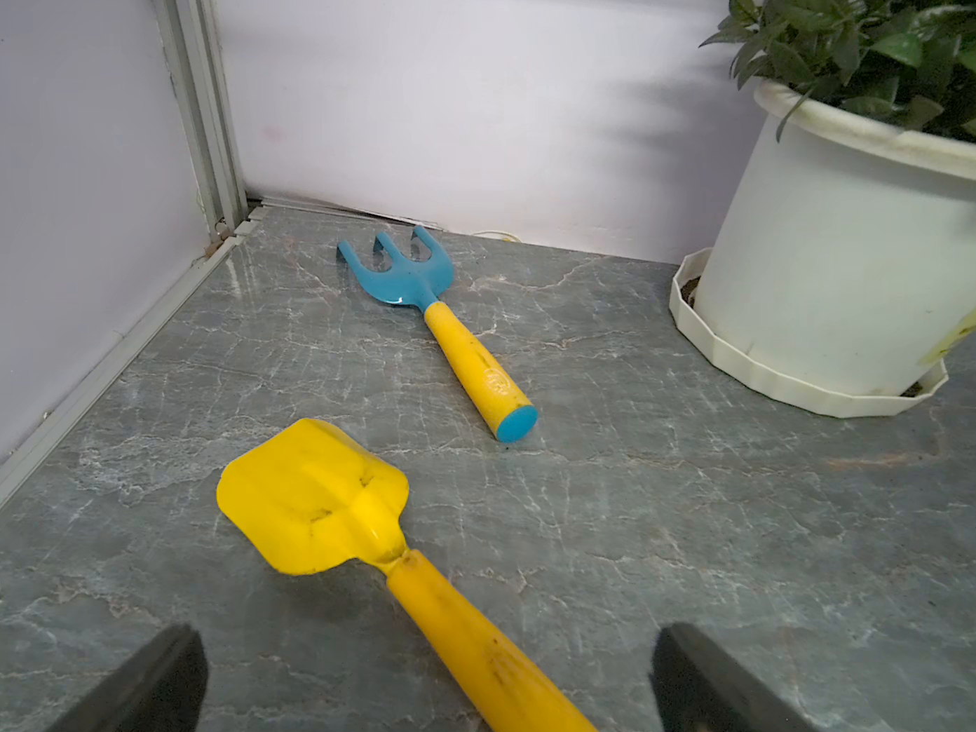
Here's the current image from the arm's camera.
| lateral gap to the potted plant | 22 centimetres to the right |
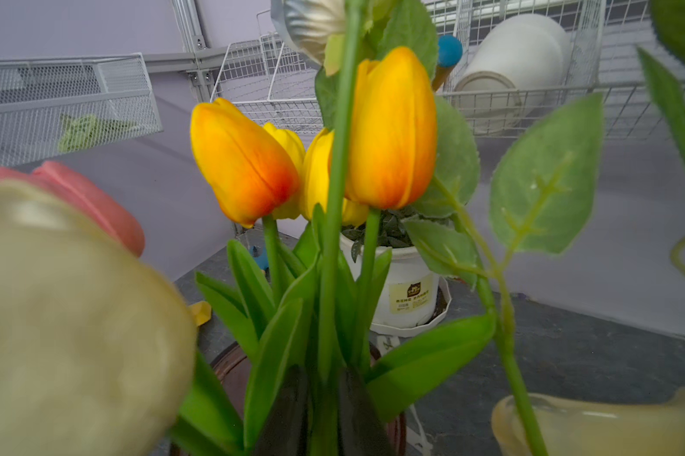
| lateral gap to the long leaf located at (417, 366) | 3 centimetres to the right |
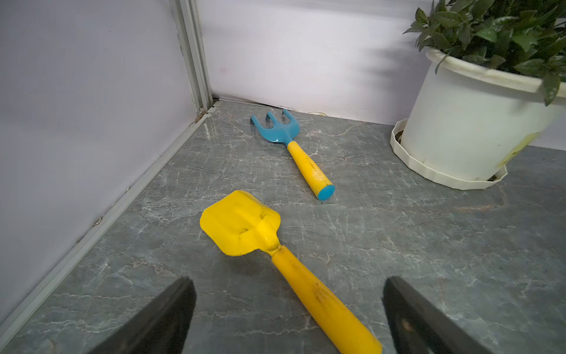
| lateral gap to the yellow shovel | 4 centimetres to the left |
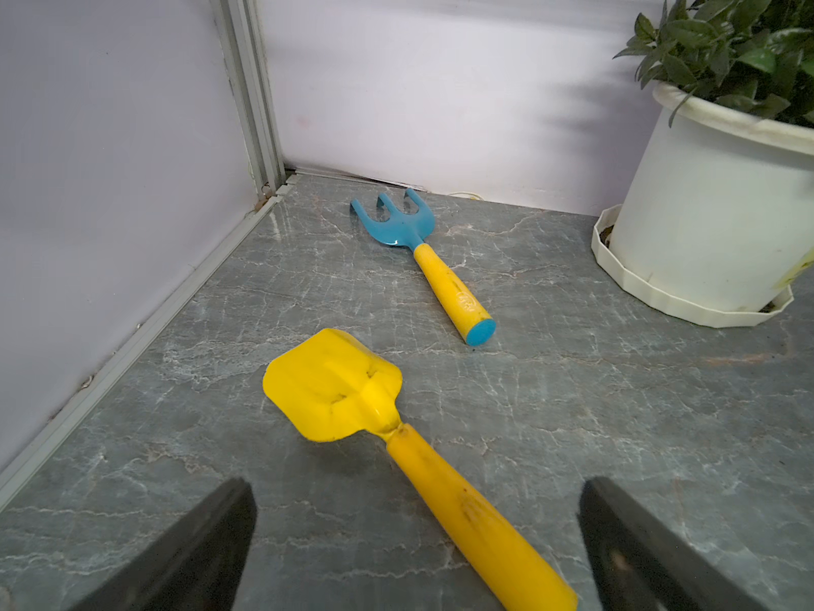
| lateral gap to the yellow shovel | 4 centimetres to the left |
